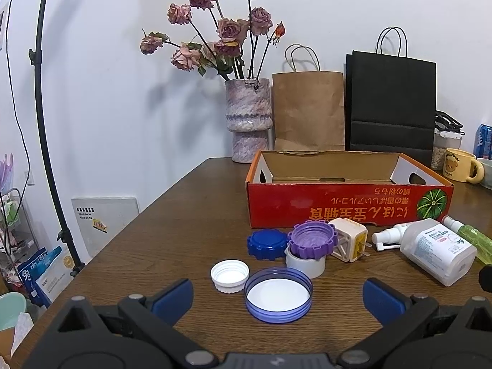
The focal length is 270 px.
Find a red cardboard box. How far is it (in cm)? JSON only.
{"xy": [291, 188], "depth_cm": 37.3}
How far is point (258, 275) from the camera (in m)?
0.283
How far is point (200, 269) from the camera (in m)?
0.316
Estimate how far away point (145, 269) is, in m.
0.311
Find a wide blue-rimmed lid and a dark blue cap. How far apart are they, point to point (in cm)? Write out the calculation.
Wide blue-rimmed lid: at (290, 285), depth ≈ 27.7 cm
Dark blue cap: at (266, 244), depth ≈ 33.0 cm
Offset in the image plane ≈ 4.7 cm
Depth offset = 33.0 - 27.7 = 5.3 cm
Total distance = sqrt(offset in the image plane^2 + depth offset^2) = sqrt(4.7^2 + 5.3^2) = 7.1 cm
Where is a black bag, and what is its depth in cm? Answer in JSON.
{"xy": [391, 93], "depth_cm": 64.4}
